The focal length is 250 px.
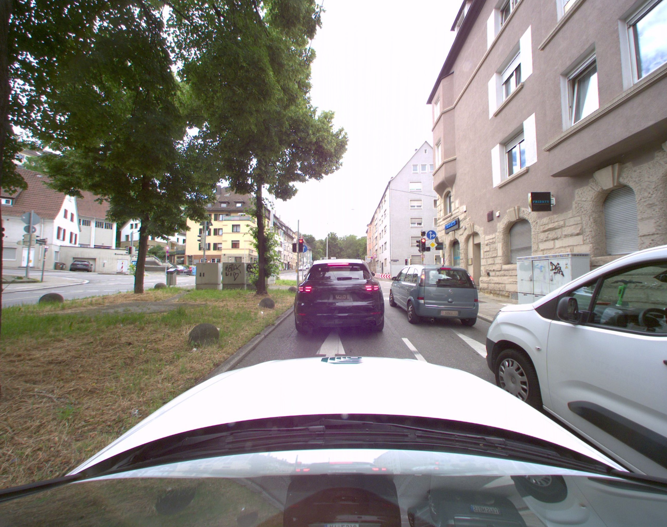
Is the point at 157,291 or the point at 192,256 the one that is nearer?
the point at 157,291

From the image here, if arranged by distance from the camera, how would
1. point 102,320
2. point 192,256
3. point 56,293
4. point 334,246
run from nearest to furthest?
point 102,320
point 56,293
point 192,256
point 334,246

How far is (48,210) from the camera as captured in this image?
104 feet

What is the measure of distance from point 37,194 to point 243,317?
45692 mm

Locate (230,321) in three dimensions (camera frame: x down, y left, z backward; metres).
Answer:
(1.41, 2.60, -6.04)

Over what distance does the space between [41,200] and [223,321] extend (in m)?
44.8

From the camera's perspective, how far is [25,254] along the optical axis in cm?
2977

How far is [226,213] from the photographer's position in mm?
50829

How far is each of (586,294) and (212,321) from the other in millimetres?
6155

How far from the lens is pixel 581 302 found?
2038mm

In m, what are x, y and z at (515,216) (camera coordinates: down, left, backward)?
(-1.78, -6.94, -9.79)

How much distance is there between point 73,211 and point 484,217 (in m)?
52.3

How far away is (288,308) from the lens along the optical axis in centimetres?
814

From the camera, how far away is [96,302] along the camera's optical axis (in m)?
7.89

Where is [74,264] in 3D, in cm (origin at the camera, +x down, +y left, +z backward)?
(25, 3232, -3061)

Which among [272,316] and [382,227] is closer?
[272,316]

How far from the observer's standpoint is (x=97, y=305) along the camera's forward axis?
7.64m

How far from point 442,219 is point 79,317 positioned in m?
17.7

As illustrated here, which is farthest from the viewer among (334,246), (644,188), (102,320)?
(334,246)

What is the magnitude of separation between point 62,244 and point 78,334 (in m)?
44.2

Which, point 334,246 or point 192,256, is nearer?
point 192,256

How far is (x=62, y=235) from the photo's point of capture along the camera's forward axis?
3353 cm

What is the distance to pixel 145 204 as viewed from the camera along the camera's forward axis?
29.9ft
